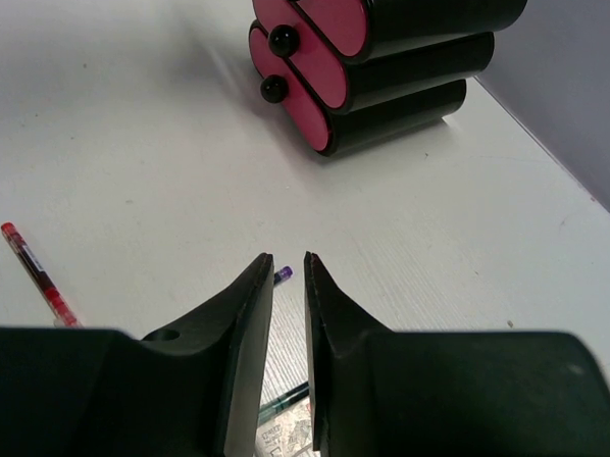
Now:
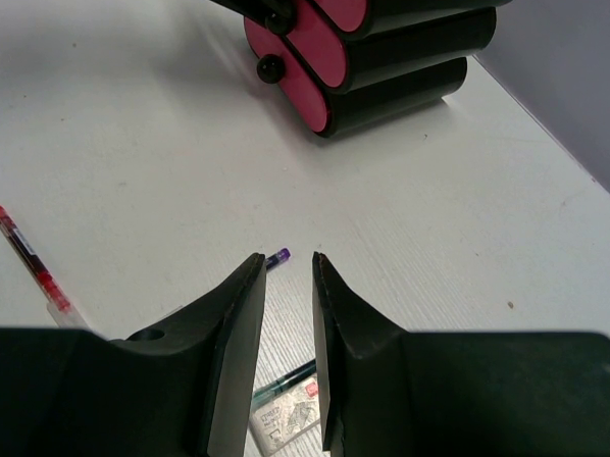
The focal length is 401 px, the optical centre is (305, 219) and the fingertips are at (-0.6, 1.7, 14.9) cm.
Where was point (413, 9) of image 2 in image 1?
[412, 35]
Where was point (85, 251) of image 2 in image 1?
[92, 268]
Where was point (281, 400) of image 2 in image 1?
[281, 418]
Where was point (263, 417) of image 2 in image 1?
[264, 435]
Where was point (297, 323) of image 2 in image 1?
[298, 341]
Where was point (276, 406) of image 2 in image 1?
[277, 424]
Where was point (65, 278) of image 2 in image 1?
[72, 295]
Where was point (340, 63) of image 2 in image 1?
[341, 85]
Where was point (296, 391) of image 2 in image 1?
[297, 409]
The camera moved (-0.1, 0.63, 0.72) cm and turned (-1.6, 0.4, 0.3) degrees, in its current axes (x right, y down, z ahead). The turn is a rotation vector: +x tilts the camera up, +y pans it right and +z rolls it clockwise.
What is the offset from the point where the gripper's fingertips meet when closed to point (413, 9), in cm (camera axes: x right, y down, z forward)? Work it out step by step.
In image 1: (412, 35)
Lens distortion: small
With the camera's turn undone = (412, 35) rotated by (1.6, -0.4, -0.3) degrees = (409, 21)
Shift in y = 21 - 9 = 12 px
Pixels from centre = 21 - 219 = -198 px
Depth = (focal length * move down - pixels from centre * move ahead) / shift = (401 * 0.63 - (-198) * 0.72) / 12 = (252.63 - (-142.56)) / 12 = 395.19 / 12 = 32.9 cm
Right of the camera: about 9.0 cm
Down from the camera: about -17.3 cm
From the fingertips = (right, down, depth) - fingertips = (9.0, -17.3, 32.9) - (-0.6, 1.7, 14.9) = (9.6, -19.0, 18.0) cm
Between the fingers? no
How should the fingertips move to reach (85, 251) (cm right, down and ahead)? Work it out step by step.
In image 1: (92, 268)
Lens distortion: small
With the camera's turn undone = (92, 268) rotated by (1.6, -0.4, -0.3) degrees = (89, 258)
Shift in y = 258 - 251 = 7 px, too small to triangulate
Depth: about 32.5 cm
Right of the camera: about -18.0 cm
Down from the camera: about 2.6 cm
From the fingertips = (right, down, depth) - fingertips = (-18.0, 2.6, 32.5) - (-0.6, 1.7, 14.9) = (-17.4, 0.9, 17.6) cm
Between the fingers? no
